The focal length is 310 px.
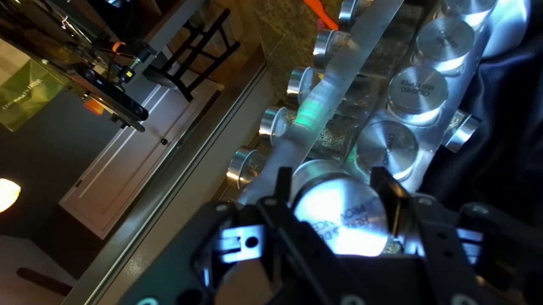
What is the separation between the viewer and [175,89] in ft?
7.962

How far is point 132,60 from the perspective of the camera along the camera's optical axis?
68.1 cm

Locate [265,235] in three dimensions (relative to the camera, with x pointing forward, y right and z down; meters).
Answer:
(0.118, -0.003, 0.031)

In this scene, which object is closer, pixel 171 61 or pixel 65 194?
pixel 171 61

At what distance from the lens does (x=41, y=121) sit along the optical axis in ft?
9.077

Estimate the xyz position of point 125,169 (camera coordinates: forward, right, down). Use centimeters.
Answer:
(365.2, -174.1, 19.0)

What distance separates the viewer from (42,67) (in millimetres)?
2158

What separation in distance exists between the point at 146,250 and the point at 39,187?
3.084m

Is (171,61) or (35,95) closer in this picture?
(35,95)

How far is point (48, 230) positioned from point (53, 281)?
1.387 metres

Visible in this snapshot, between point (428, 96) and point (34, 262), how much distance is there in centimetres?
364.9

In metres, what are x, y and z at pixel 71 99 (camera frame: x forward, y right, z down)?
(2.936, -1.912, -0.509)

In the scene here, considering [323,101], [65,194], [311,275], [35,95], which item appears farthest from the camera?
[65,194]

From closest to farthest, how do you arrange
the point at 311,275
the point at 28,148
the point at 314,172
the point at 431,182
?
the point at 311,275 → the point at 314,172 → the point at 431,182 → the point at 28,148

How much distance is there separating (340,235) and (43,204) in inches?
157.53

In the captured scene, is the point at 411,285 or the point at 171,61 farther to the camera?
the point at 171,61

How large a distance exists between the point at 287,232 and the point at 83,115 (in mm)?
3655

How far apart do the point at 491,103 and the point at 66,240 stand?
3866mm

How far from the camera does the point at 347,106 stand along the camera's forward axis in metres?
0.297

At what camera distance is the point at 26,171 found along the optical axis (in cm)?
288.4

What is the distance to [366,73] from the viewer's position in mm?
312

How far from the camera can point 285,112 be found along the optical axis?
0.981 feet

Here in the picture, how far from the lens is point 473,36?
0.259 meters
